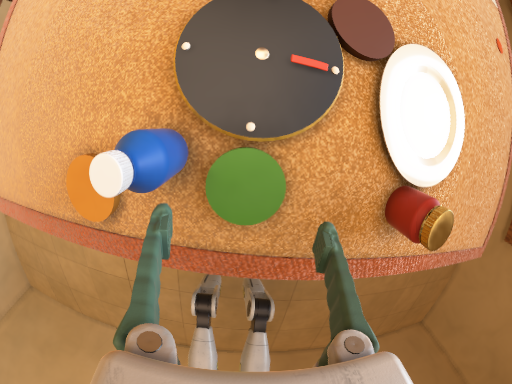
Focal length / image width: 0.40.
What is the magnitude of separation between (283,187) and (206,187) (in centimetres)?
9.3

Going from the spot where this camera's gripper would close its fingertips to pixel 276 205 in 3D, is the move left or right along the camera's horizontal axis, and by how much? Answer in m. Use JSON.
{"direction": "right", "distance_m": 0.035}

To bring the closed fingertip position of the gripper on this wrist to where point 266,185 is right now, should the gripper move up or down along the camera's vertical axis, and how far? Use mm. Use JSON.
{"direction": "up", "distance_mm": 40}

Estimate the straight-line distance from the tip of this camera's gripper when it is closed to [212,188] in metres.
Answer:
0.090

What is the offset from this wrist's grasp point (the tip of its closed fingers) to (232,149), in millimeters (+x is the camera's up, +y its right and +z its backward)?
(83, -19, -66)

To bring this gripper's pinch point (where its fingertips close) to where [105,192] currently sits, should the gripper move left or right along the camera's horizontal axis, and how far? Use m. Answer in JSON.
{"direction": "left", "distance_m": 0.096}

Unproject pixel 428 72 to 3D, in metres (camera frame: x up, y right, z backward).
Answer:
(0.196, 0.284, -0.211)

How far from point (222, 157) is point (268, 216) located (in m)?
0.093

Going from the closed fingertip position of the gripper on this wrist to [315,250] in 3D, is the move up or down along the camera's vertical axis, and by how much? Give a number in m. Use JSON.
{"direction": "down", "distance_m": 0.019}

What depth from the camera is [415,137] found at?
24.6 centimetres

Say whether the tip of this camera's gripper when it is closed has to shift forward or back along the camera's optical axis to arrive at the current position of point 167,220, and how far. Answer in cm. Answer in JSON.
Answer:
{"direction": "back", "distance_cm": 3.4}

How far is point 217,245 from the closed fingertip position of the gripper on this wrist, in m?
0.124

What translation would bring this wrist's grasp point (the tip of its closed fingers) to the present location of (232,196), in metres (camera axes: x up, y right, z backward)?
(0.027, -0.019, -0.074)

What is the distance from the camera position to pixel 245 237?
279 millimetres

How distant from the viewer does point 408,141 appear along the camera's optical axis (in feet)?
0.811

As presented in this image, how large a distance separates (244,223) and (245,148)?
0.094 meters

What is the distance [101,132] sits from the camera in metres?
0.220

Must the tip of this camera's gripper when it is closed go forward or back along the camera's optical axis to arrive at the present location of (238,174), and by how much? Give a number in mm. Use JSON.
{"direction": "forward", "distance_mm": 67}

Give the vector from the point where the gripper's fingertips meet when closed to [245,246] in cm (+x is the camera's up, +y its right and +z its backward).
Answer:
(-4.5, -0.6, -11.0)

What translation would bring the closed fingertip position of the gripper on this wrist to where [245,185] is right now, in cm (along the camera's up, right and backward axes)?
(4.0, -0.3, -7.1)
